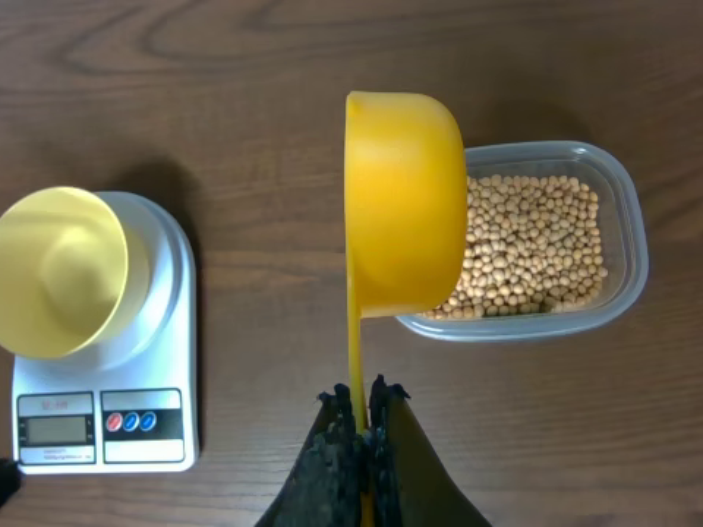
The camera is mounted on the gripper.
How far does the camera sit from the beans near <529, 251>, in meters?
0.310 m

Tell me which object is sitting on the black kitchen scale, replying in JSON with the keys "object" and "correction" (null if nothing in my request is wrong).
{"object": "pale yellow bowl", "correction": "The scale is not black; it is silvery white."}

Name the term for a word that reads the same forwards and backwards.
A palindrome.

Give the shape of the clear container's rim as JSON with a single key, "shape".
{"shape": "rounded rectangle"}

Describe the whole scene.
A gripper holds a yellow scoop or cup by its handle above a brown wood-grain table. To the right is a clear plastic container of round beige beans, partly hidden behind the scoop. To the left, a pale yellow bowl rests on a digital scale with a small display and a few buttons.

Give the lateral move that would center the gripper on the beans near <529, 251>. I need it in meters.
Right: 0.116 m

